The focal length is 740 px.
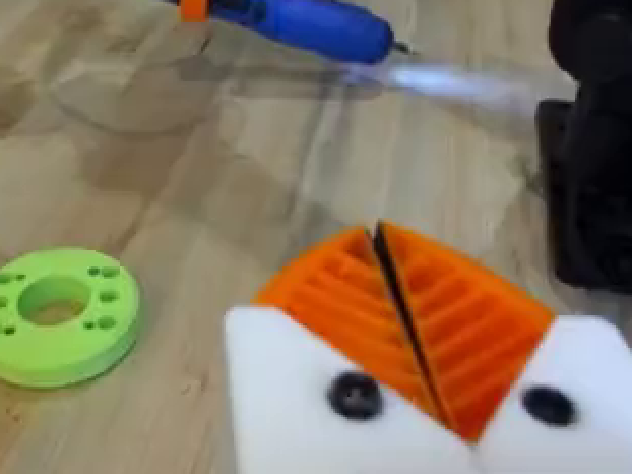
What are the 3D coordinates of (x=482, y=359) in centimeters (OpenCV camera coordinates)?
(2.8, 2.1, 13.3)

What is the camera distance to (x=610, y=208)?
1.552 ft

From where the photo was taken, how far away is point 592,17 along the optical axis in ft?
1.350

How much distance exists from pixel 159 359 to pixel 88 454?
0.207 feet

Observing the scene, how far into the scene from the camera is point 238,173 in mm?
502

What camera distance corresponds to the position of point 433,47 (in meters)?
0.670

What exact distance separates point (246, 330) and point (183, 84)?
1.642 feet

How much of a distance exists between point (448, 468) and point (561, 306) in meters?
0.341

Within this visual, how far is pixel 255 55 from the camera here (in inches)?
25.25

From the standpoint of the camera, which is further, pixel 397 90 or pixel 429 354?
pixel 397 90

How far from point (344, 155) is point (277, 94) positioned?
99 mm

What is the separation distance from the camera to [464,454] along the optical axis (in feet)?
0.352

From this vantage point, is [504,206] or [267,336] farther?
[504,206]

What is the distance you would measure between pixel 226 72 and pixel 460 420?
0.529 meters

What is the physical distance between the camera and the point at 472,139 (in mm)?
554

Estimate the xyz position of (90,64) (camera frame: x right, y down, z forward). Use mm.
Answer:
(-195, -150, 618)

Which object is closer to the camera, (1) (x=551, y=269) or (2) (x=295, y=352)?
(2) (x=295, y=352)

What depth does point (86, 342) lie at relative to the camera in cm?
35.0

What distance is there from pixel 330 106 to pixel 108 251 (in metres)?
0.229

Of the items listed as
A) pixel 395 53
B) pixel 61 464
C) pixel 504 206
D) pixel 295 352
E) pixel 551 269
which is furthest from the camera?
pixel 395 53

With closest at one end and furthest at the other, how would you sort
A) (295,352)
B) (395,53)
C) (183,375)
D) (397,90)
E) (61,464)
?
(295,352)
(61,464)
(183,375)
(397,90)
(395,53)

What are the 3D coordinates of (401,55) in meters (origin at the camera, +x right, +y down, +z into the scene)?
(0.071, -0.156, 0.653)

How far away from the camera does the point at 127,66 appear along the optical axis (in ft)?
2.025
